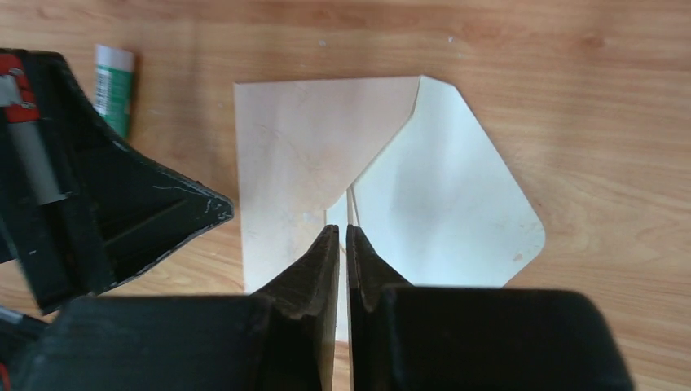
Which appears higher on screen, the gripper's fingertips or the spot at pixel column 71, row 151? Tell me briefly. The spot at pixel column 71, row 151 is higher in the image.
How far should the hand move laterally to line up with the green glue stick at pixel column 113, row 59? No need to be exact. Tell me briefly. 14 centimetres to the left.
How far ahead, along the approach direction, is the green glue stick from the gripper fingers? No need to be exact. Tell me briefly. 12 centimetres more.
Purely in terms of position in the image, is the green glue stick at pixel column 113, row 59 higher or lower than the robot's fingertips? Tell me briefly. The green glue stick at pixel column 113, row 59 is higher in the image.
